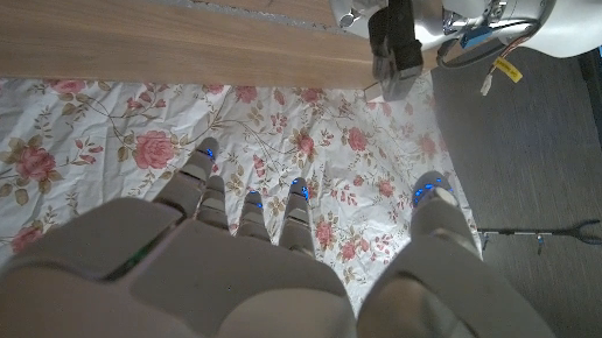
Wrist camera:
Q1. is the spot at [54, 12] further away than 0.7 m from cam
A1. No

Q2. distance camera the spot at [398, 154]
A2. Looks like 0.98 m.

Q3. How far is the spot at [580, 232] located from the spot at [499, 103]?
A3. Straight line: 0.80 m.

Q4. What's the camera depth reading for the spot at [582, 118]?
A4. Depth: 1.49 m.

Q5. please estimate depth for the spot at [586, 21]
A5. About 0.28 m.

